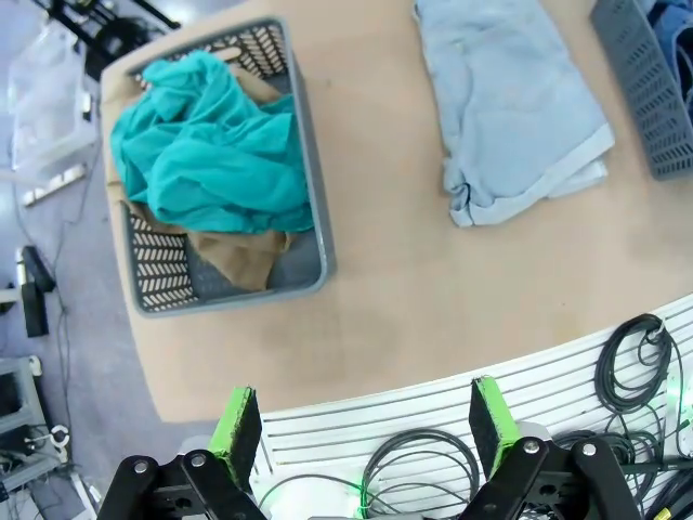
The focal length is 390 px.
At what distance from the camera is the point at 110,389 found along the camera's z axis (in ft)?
4.980

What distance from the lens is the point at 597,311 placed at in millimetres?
446

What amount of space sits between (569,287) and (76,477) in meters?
2.333

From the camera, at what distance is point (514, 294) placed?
462 mm

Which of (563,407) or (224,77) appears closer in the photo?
(224,77)

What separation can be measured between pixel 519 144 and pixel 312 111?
26.8 centimetres

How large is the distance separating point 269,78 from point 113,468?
1944 millimetres

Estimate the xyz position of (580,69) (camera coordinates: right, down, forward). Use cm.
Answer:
(33.3, -27.0, 44.2)

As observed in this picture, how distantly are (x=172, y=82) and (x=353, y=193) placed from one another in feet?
0.828

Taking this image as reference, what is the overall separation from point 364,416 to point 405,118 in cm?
47.2

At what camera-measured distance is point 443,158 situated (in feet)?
1.547

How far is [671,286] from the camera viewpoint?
16.86 inches

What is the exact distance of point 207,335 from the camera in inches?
20.30

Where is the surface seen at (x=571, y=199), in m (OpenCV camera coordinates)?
(0.292, -0.079, 0.450)

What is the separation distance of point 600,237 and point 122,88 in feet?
2.071

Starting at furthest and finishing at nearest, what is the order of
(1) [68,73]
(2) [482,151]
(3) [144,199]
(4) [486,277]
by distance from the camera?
(1) [68,73], (4) [486,277], (2) [482,151], (3) [144,199]

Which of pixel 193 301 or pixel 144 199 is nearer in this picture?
pixel 144 199

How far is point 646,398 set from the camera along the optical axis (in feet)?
1.793

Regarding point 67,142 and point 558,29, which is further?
point 67,142

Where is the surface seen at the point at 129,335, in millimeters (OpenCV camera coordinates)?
(-930, 319, 1503)

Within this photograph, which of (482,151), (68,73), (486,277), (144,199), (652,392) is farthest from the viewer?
(68,73)

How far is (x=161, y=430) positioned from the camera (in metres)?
1.480

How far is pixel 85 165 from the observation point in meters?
1.554
